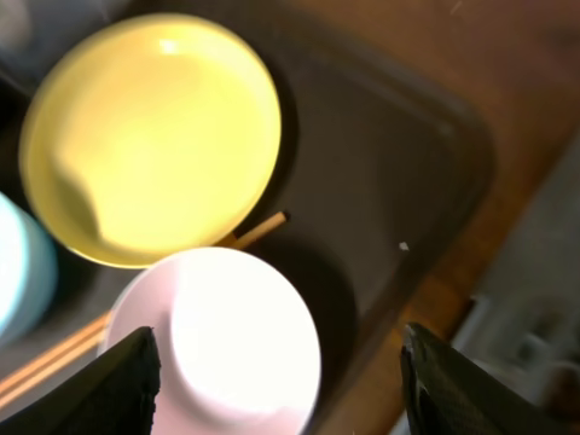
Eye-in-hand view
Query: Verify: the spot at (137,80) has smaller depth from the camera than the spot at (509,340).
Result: nope
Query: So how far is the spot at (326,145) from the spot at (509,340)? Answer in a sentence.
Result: Going straight from the spot at (326,145) to the spot at (509,340) covers 155 millimetres.
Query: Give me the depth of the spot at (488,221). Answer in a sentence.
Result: The distance between the lens and the spot at (488,221) is 251 millimetres.
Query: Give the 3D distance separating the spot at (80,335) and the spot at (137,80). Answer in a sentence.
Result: A string stretched from the spot at (80,335) to the spot at (137,80) would measure 186 millimetres.
